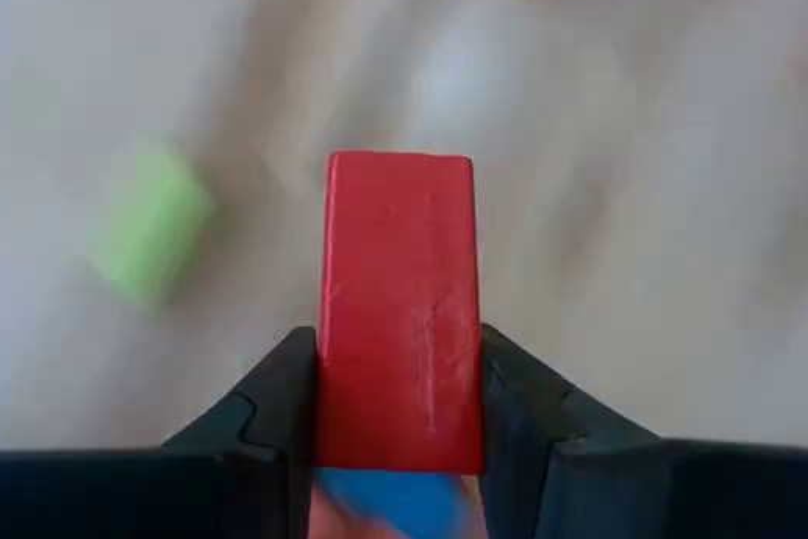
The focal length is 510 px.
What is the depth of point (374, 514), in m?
0.203
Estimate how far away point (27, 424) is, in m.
0.237
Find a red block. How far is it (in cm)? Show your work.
Pixel: (399, 277)
Edges: (399, 470), (405, 154)
Apparent size = √((405 - 399)² + (470 - 154)²) = 316 px
Real size ≈ 5.8 cm
Distance = focal length × real size / apparent size = 510 × 5.8 / 316 = 9.4 cm
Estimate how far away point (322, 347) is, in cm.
8.9
